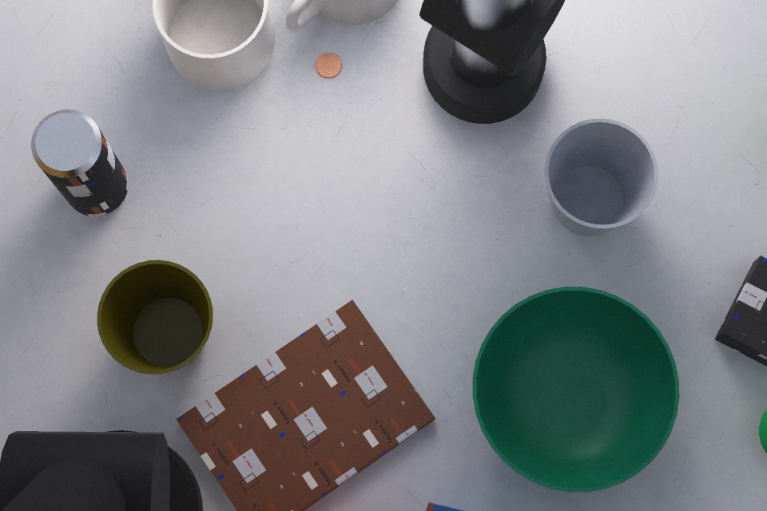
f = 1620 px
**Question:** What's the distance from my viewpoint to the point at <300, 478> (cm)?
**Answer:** 128

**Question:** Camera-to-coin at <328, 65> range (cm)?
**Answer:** 136

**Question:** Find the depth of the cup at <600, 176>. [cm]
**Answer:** 134

